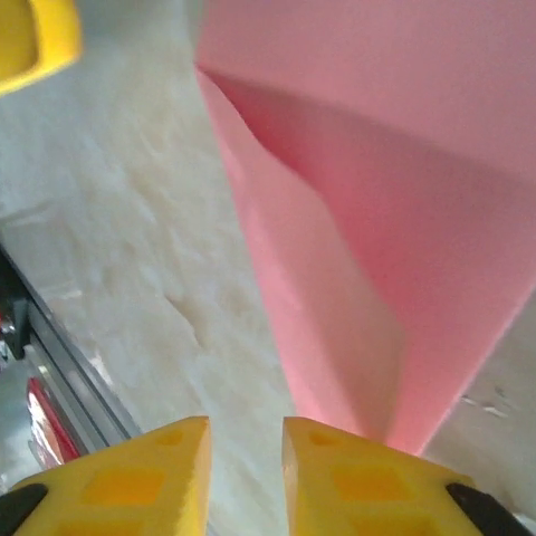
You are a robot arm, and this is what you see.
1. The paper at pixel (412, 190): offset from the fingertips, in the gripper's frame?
Using the gripper's own axes, the move from the fingertips to the paper at pixel (412, 190) is 3.2 cm right, 5.0 cm up and 1.5 cm forward.
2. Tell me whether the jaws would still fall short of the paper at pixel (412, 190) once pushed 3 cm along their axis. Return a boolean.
false
